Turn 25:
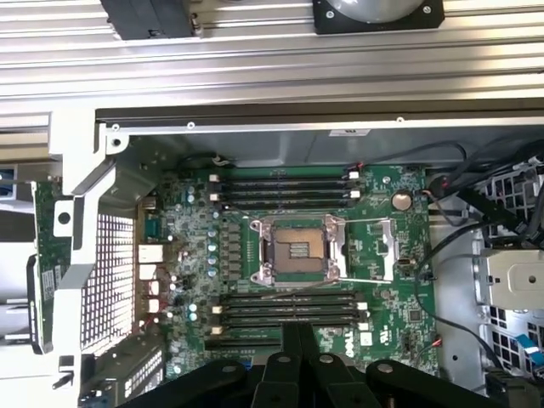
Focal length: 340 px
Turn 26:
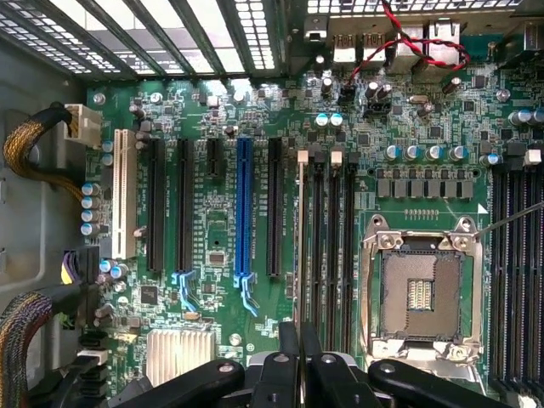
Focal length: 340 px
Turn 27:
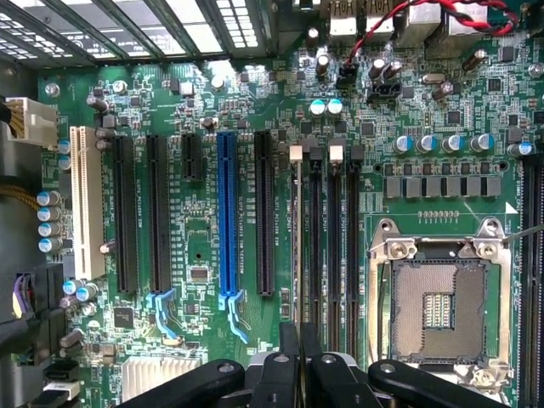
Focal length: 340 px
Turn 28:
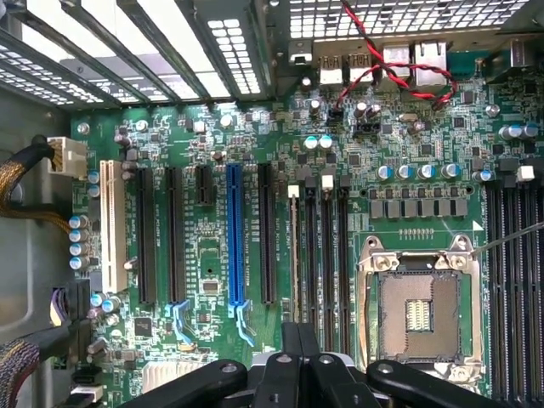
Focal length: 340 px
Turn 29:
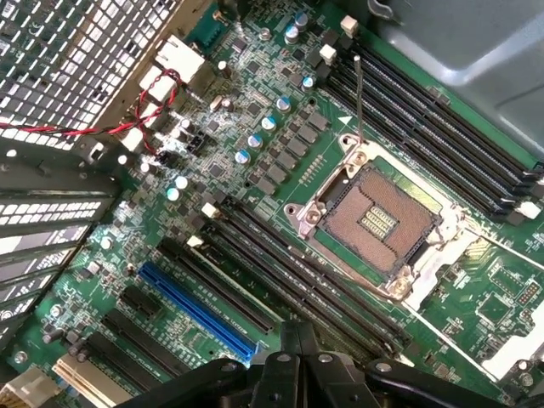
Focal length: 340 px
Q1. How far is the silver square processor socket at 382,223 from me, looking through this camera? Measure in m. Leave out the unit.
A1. 0.211

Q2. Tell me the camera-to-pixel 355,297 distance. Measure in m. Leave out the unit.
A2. 0.211

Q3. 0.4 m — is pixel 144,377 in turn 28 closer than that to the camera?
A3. Yes.

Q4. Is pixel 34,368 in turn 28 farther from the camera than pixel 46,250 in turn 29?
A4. No.

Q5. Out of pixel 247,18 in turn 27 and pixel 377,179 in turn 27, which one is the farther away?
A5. pixel 377,179 in turn 27

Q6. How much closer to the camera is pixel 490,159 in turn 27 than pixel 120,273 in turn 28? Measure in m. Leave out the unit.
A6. 0.038

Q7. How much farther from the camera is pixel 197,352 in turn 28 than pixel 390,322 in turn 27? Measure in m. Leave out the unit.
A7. 0.037

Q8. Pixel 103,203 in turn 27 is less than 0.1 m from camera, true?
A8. No.

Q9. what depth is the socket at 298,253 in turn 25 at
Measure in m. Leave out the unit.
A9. 0.360

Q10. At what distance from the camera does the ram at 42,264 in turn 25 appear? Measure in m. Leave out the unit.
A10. 0.295

